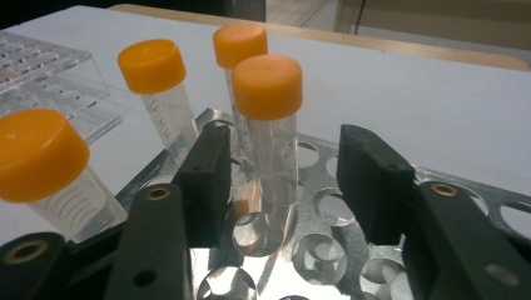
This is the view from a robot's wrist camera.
(1) Depth to the smooth matt orange plastic cap at pixel column 268, row 74, please.
Options: 7.7 cm | 12.9 cm
Solution: 7.7 cm
(2) Let's figure out how wide the smooth matt orange plastic cap at pixel column 268, row 74 is.
Options: 1.9 cm | 0.9 cm
Solution: 1.9 cm
